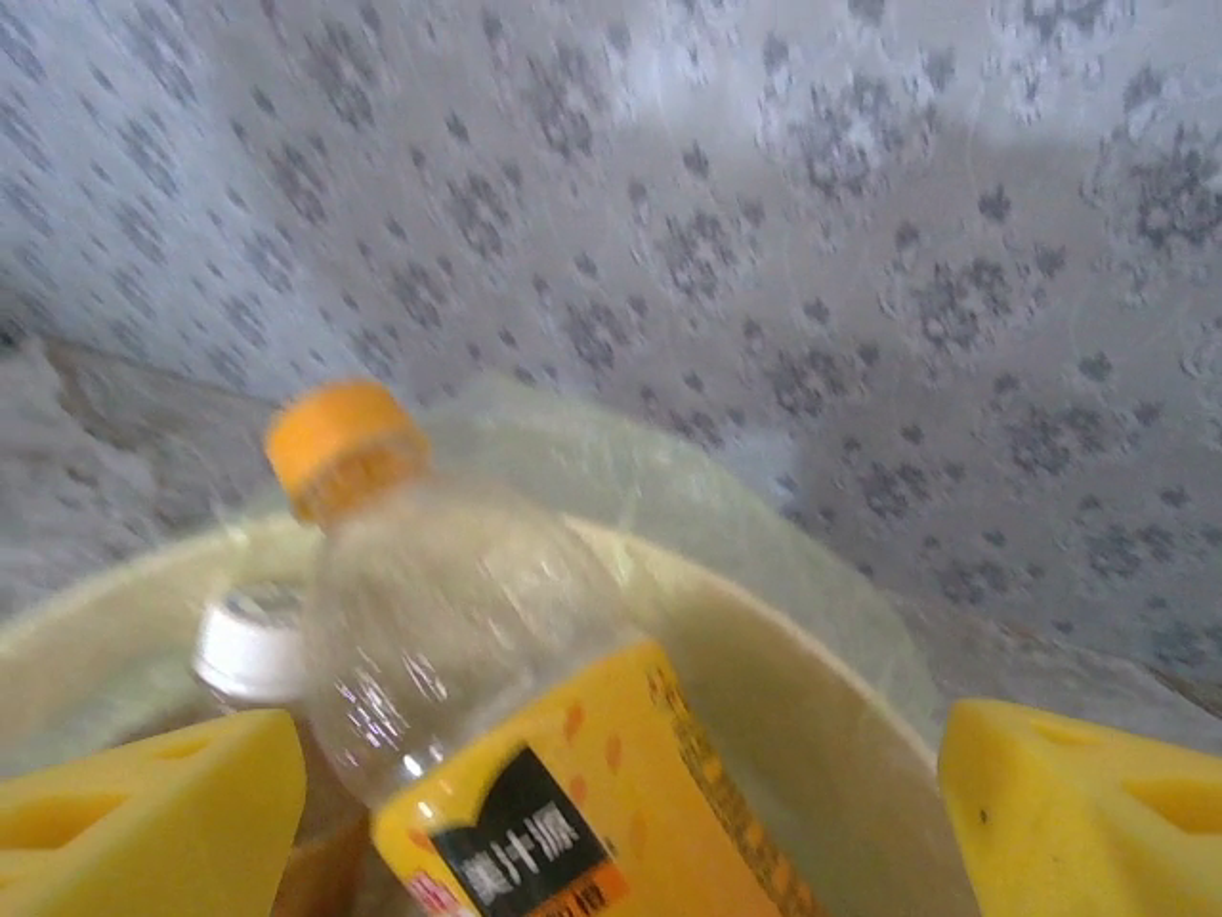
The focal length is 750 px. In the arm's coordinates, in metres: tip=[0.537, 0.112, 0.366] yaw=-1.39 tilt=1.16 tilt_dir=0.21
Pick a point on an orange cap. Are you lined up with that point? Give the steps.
Orange cap: pixel (350, 415)
Where the gripper would land, going straight down: (635, 819)
Gap right in the picture ≈ -0.055 m
Gap up in the picture ≈ 0.075 m
Picture right, in the arm's axes = (cos(yaw), sin(yaw)) = (cos(-1.39), sin(-1.39)) = (0.180, -0.984)
Picture up, in the arm's axes = (-sin(yaw), cos(yaw)) = (0.984, 0.180)
Move = gap right * picture right + gap up * picture up = -0.055 * (0.180, -0.984) + 0.075 * (0.984, 0.180) = (0.064, 0.068) m
New position = tip + move = (0.537, 0.112) + (0.064, 0.068) = (0.601, 0.180) m
Length of the move = sqrt(0.064^2 + 0.068^2) = 0.093 m
Lined up (within 0.02 m)? 0.093 >= 0.02, so no
